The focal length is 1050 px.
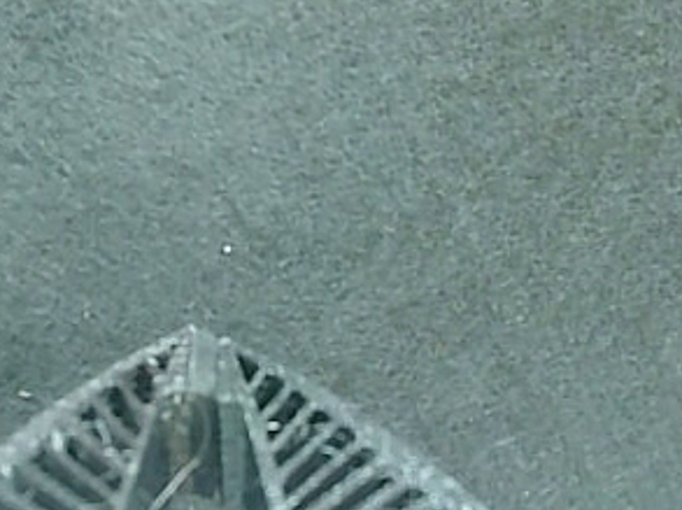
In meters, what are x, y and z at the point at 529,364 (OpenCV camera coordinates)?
(0.029, 0.017, 0.169)

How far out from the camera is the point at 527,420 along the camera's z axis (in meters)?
0.167

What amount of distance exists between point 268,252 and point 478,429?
0.042 metres

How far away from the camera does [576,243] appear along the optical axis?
0.176 meters

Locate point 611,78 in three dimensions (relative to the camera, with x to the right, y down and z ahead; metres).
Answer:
(0.046, -0.030, 0.184)

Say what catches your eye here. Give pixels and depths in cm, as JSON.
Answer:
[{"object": "bare black tabletop", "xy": [455, 3], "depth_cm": 17.8}]

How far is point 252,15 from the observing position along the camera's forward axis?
16.7cm

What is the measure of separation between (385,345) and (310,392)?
1.83 inches

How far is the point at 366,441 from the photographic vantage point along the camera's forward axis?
109 mm

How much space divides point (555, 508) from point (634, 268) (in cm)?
4.1

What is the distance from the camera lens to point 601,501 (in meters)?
0.168

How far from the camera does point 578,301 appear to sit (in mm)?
174

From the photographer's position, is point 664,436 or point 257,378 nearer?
point 257,378

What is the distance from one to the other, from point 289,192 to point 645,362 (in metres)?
0.063

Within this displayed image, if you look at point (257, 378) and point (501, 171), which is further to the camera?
point (501, 171)

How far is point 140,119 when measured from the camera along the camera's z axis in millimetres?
158

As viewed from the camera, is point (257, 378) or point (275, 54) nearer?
point (257, 378)

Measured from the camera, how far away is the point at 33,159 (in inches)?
6.01
